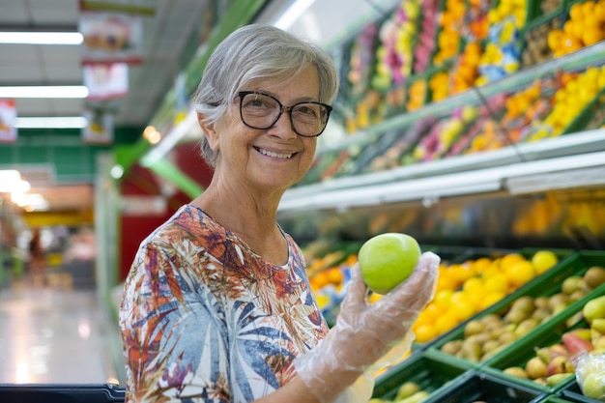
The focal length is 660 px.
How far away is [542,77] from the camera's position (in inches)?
110

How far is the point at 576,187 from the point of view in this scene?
7.69 feet

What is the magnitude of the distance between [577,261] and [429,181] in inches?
31.9

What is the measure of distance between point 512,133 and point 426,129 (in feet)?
2.56

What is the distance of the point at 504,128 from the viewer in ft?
9.67

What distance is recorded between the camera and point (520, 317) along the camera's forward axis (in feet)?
9.09

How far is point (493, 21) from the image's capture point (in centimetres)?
352

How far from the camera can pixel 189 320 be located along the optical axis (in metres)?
1.12

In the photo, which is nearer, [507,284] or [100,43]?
[507,284]

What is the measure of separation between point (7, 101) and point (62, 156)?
21.0 feet

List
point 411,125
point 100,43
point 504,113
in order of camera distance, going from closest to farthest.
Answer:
point 504,113 < point 411,125 < point 100,43

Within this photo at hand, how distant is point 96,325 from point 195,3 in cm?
513

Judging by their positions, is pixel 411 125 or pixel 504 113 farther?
pixel 411 125

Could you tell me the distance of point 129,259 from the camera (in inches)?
465

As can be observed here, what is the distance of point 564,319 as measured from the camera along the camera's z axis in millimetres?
2551

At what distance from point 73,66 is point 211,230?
1189 centimetres

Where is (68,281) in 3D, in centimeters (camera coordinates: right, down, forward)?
(-701, 240, 1969)

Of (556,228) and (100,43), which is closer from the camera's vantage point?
(556,228)

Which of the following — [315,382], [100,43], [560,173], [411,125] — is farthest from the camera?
[100,43]

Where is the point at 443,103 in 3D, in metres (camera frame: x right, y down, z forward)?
(0.74, -0.51, 3.44)

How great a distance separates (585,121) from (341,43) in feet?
7.49

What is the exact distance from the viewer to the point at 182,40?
11.5 meters

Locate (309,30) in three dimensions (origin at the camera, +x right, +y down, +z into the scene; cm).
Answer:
(4, -102, 394)
